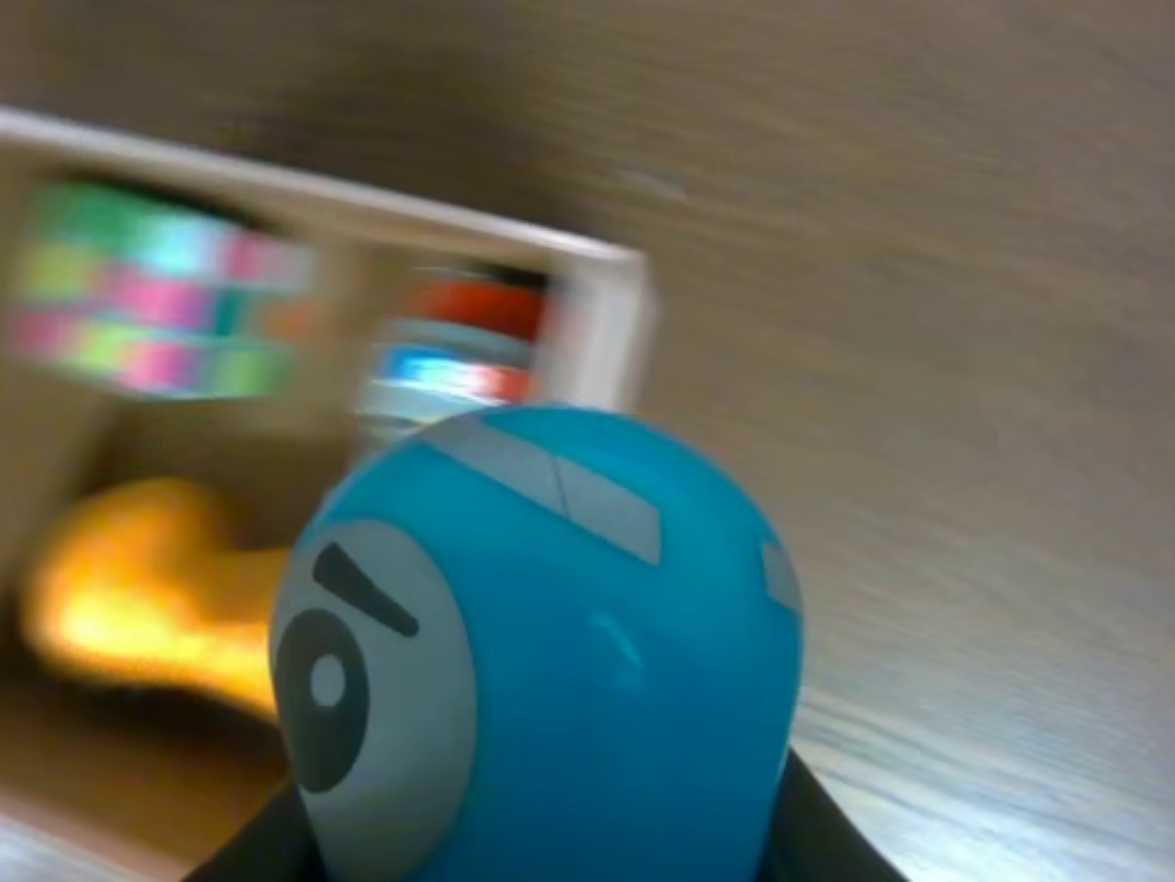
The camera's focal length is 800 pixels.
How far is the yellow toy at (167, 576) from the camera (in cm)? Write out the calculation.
True span ≈ 6.5 cm
Edge pixels: (144, 683), (189, 483)
Span in pixels = √((189 − 144)² + (683 − 483)²) = 205 px
Depth = focal length × true span ÷ span in pixels = 800 × 6.5 ÷ 205 = 25.4 cm
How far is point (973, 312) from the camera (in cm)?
25.3
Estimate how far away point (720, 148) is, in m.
0.27
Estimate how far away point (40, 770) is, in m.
0.23
